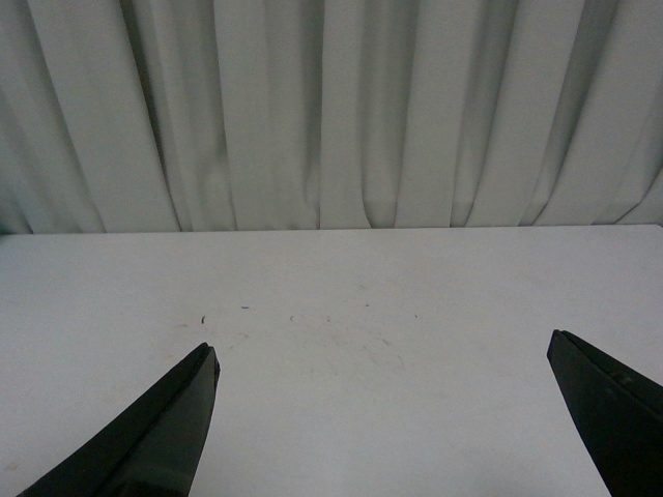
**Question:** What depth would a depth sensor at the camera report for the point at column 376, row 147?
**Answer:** 58.4 centimetres.

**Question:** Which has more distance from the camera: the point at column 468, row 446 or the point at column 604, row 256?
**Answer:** The point at column 604, row 256.

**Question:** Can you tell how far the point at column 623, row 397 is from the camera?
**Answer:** 7.6 centimetres.

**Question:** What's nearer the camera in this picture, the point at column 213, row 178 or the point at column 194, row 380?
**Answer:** The point at column 194, row 380.

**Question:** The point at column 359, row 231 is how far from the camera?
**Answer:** 65.2 centimetres.

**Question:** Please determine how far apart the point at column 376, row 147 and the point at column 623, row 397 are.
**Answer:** 53.8 centimetres.

